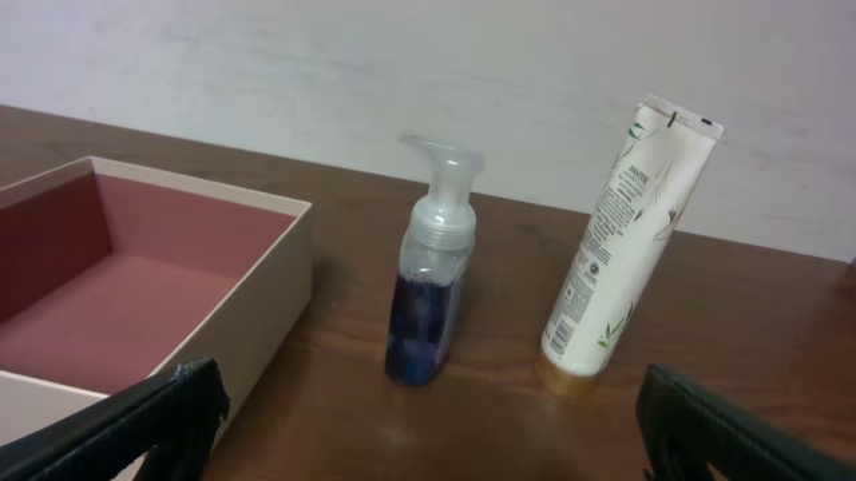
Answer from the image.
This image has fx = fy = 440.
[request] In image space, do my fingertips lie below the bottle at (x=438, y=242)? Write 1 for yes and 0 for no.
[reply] 1
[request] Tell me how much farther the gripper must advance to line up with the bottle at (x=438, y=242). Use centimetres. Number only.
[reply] 16.1
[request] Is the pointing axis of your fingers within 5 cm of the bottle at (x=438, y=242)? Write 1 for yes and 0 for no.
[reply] 1
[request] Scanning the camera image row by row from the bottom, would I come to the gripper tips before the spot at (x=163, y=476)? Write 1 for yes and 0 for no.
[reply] 0
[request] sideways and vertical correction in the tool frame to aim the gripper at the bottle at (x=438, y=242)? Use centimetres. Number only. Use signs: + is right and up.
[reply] (0.7, -3.8)
